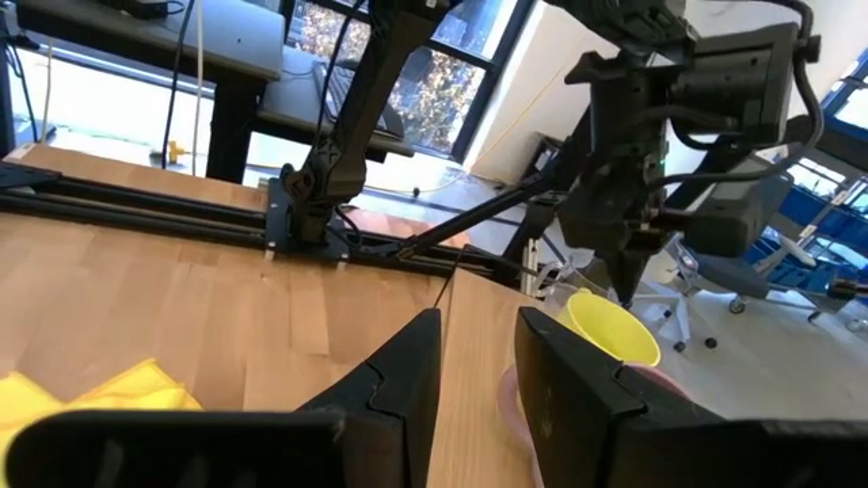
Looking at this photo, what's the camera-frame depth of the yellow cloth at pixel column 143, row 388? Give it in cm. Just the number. 40.3
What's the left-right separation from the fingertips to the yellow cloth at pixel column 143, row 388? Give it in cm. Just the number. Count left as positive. +28.4
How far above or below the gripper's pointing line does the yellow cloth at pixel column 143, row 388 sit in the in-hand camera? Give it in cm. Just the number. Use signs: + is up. -20.4
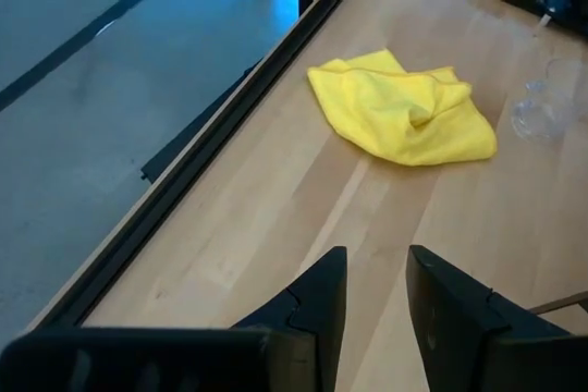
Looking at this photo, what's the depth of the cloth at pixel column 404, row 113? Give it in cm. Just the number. 39.1
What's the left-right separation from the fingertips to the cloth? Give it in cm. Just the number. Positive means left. -5.3
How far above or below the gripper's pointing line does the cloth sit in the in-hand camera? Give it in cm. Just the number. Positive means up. +1.1
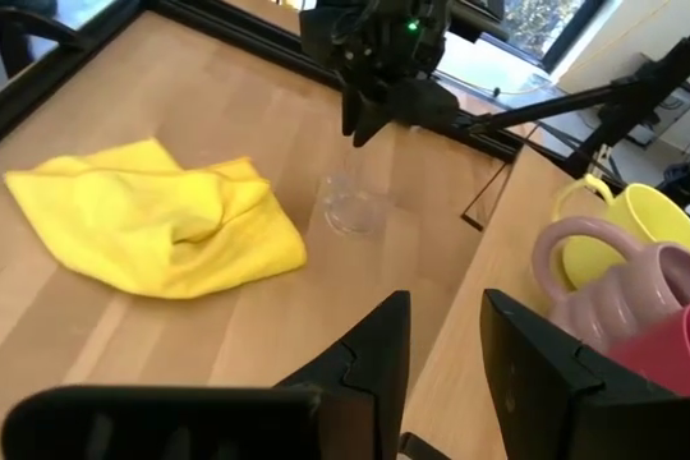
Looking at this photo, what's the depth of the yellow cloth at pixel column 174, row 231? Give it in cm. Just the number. 34.3
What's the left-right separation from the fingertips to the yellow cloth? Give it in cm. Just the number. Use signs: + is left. +20.5
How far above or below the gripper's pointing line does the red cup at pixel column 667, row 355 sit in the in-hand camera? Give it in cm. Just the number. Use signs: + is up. -6.2
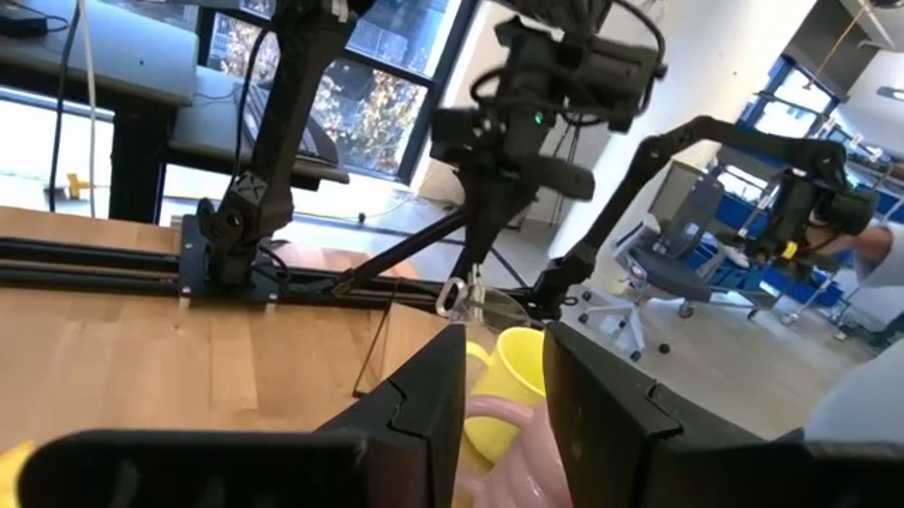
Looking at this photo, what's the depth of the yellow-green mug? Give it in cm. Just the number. 33.2
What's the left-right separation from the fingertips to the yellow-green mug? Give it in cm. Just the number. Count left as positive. -2.9
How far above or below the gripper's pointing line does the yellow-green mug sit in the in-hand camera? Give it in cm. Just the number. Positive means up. -14.1
